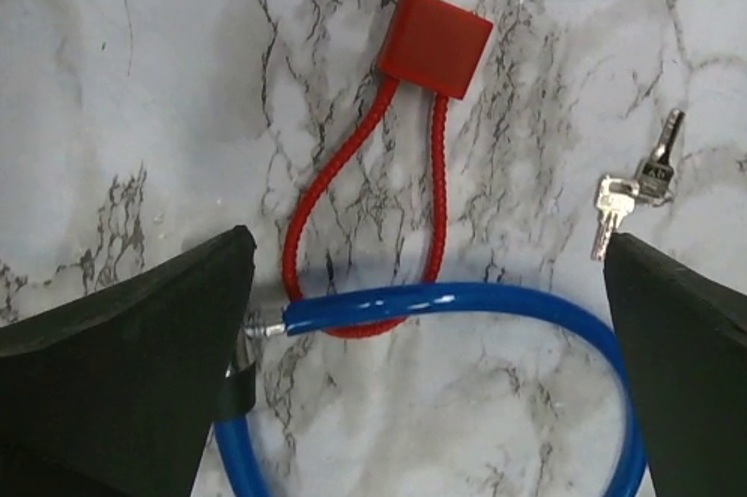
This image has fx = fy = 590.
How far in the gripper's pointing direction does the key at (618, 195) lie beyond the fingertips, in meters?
About 0.081 m.

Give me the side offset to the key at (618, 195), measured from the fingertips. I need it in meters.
Roughly 0.081 m to the right.

